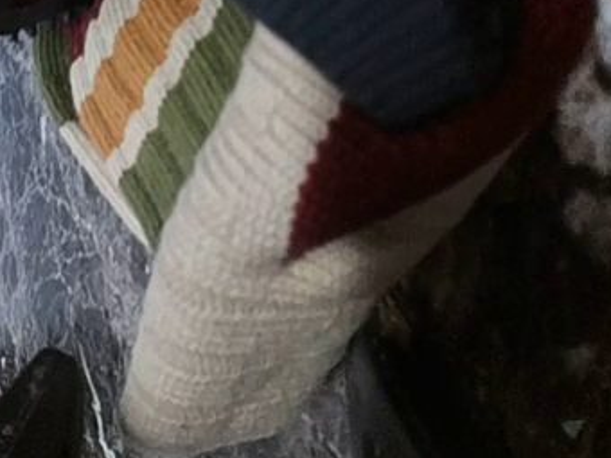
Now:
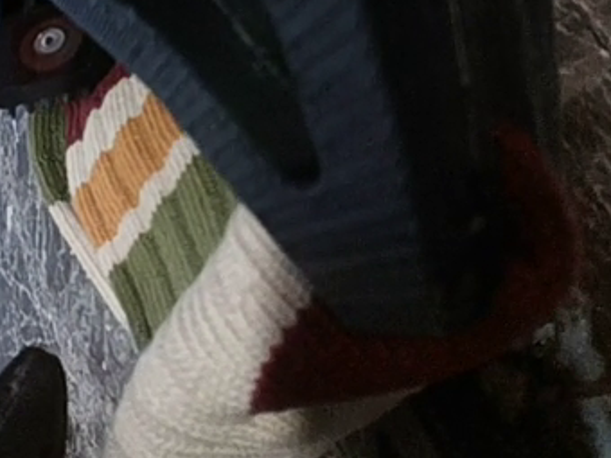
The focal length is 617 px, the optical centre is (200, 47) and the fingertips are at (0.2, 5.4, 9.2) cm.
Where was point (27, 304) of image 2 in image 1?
[66, 217]
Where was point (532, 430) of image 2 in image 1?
out of view
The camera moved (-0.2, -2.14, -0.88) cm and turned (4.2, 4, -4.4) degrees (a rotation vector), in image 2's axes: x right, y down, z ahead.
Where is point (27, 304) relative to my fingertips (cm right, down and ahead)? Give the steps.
Match in image 1: (66, 217)
Lens distortion: too large to triangulate
Depth ≈ 18.1 cm
Right of the camera ≈ -5.5 cm
Down from the camera ≈ 8.2 cm
Offset = (right, down, depth) − fingertips = (-5.5, 8.2, 18.1) − (0.2, 5.4, 9.2) = (-5.7, 2.8, 8.9) cm
Would closing now pinch that exact spot? no
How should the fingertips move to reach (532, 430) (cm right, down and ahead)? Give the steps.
Match in image 1: out of view, so can't triangulate
Depth ≈ 7.4 cm
Right of the camera ≈ 5.2 cm
Down from the camera ≈ 6.0 cm
Offset = (right, down, depth) − fingertips = (5.2, 6.0, 7.4) − (0.2, 5.4, 9.2) = (5.0, 0.6, -1.8) cm
Would closing now pinch that exact spot? maybe
